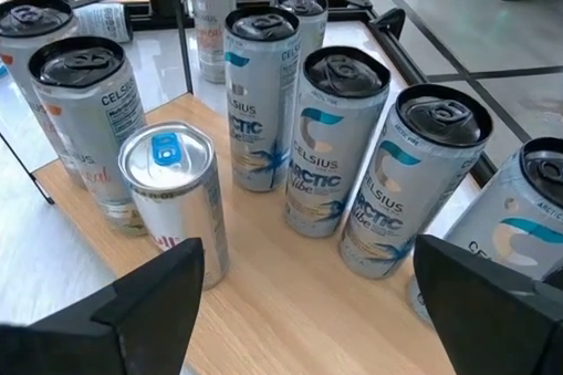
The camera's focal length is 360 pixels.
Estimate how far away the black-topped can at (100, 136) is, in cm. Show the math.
Physical size ≈ 4.8 cm
Endpoints: (75, 149), (144, 115)
Size in pixels = √((144 − 75)² + (149 − 115)²) = 77 px
Depth = focal length × physical size / size in pixels = 360 × 4.8 / 77 = 22.4 cm
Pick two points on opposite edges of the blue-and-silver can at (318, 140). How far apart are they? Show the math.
Physical size ≈ 5.1 cm
Endpoints: (292, 137), (367, 146)
Size in pixels = √((367 − 292)² + (146 − 137)²) = 76 px
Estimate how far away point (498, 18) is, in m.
2.651
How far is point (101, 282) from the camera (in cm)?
33.4
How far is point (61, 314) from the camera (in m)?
0.062
